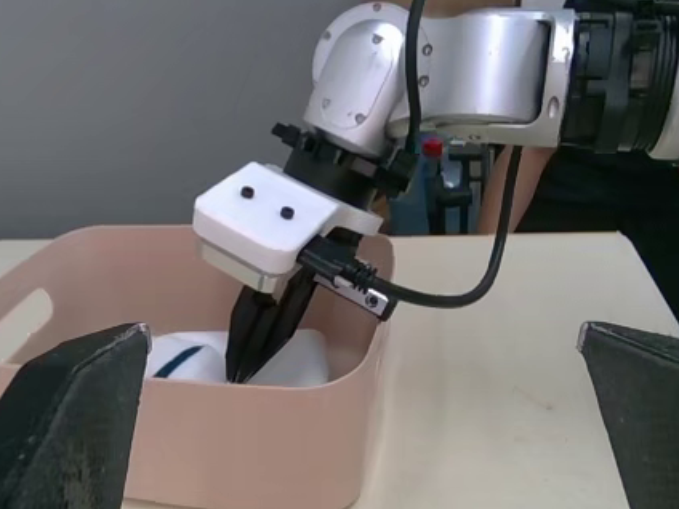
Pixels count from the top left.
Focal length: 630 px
Between the spot at (x=385, y=58) and the spot at (x=518, y=372), the nearer to the camera turns out to be the spot at (x=385, y=58).
The camera sees the spot at (x=313, y=108) at a depth of two hundred ninety-nine millimetres.
The distance from the camera to the spot at (x=370, y=42) comes out to two hundred ninety-one millimetres.
The difference in camera distance, the spot at (x=359, y=20) minus the spot at (x=96, y=394), is two hundred twenty-six millimetres.
The scene depth at the spot at (x=674, y=397) is seventy-eight millimetres.
